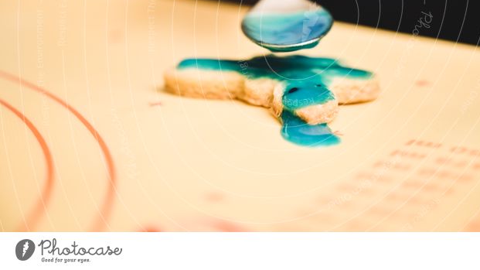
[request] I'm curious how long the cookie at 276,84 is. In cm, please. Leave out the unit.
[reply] 7.4
